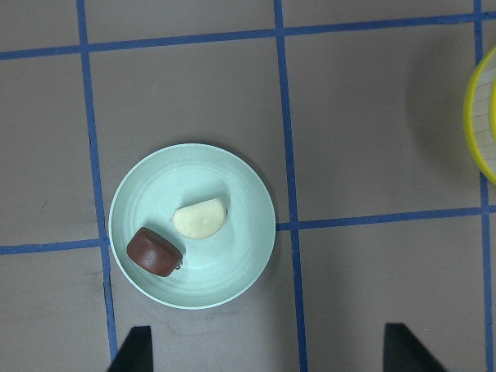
how much do we shift the wrist sideways to center the fingers on the pale green plate at (x=181, y=175)
Answer in mm. Roughly is fine. Answer in a sentence. Compared with the fingertips, the pale green plate at (x=181, y=175) sits off to the side by 81 millimetres left.
What's the forward offset of the pale green plate at (x=181, y=175) from the fingertips along the tool axis (mm)? Roughly is fine. Answer in a sentence. Only counting the approach direction, the pale green plate at (x=181, y=175) is forward of the fingertip plane by 321 millimetres.
